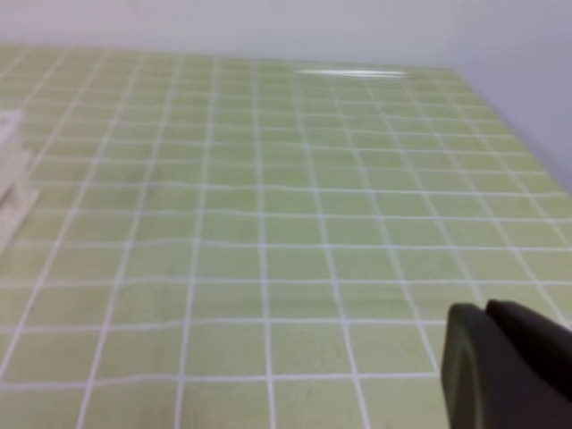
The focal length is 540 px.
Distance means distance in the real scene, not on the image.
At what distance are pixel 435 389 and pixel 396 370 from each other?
0.023m

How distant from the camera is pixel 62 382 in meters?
0.287

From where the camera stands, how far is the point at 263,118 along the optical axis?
1.906 feet

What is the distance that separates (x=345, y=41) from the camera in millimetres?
740

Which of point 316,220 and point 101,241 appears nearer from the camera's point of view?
point 101,241

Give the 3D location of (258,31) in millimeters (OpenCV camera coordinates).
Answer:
(-23, -264, 728)

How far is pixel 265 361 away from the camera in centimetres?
30.7

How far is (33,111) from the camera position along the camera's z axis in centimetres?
55.6

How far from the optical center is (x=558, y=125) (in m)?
0.806

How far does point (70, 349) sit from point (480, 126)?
0.487m

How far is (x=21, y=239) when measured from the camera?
38.4cm

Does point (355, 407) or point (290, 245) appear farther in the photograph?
point (290, 245)

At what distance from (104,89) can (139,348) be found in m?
0.399

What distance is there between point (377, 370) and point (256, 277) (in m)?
0.103

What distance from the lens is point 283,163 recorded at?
50.1 centimetres

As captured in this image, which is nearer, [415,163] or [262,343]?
[262,343]

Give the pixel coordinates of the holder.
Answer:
[12,183]

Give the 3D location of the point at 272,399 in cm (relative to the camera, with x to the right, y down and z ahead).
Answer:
(-0.2, 8.9, 28.6)
